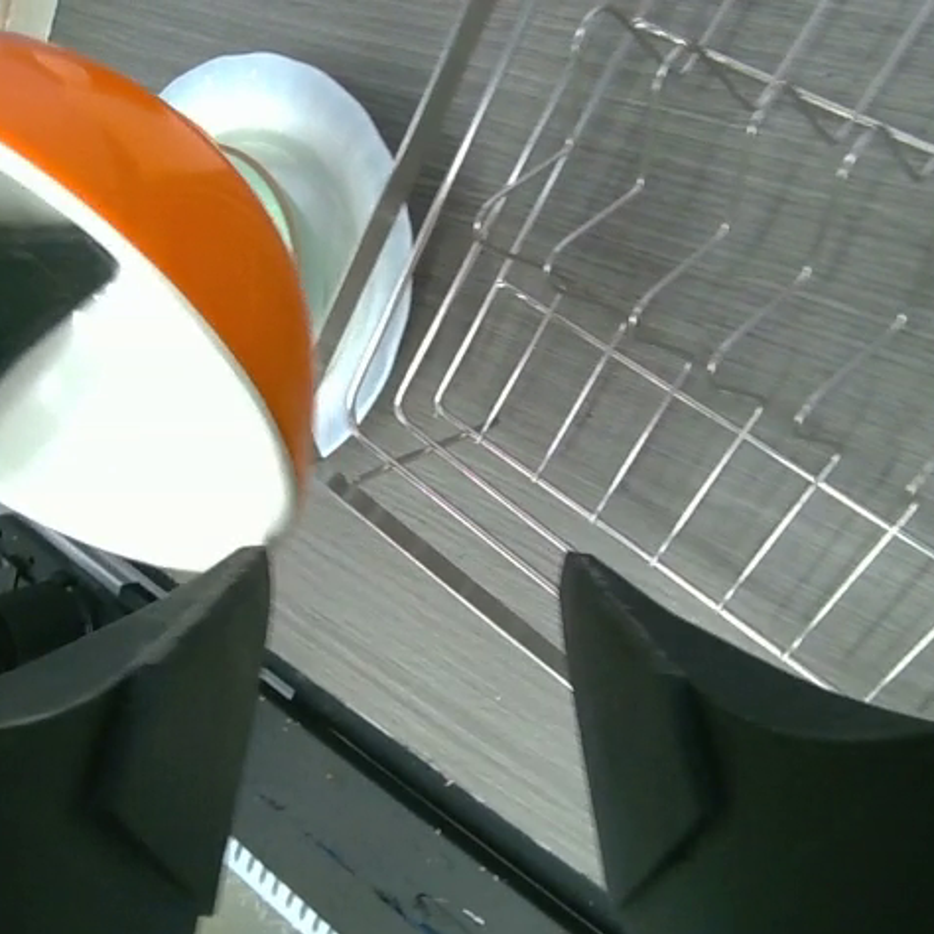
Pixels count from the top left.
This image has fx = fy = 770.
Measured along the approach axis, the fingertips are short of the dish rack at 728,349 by 15 cm.
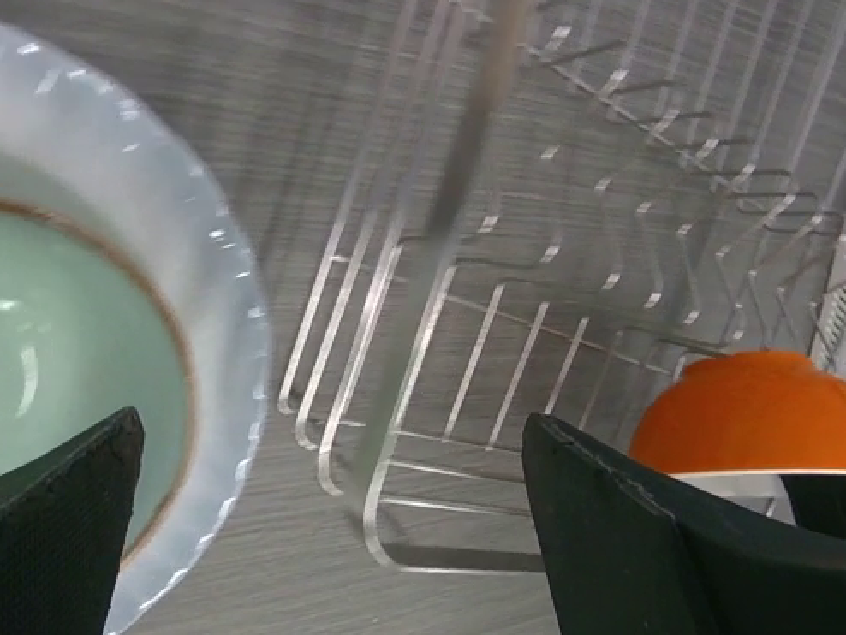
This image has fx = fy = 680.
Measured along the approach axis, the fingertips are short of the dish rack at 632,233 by 20 cm.
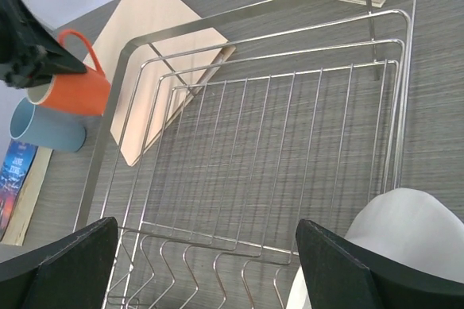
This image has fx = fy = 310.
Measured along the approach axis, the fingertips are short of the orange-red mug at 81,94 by 31 cm.
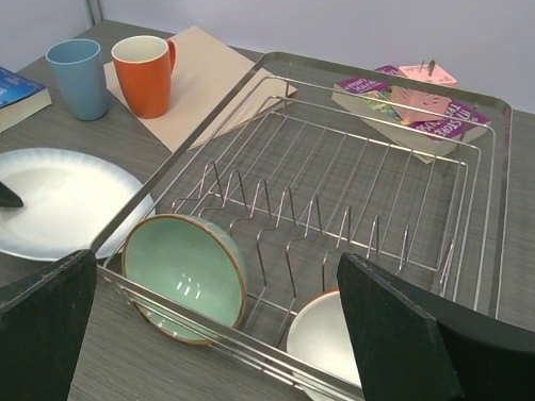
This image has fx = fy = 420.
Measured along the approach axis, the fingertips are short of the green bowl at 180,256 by 13 cm.
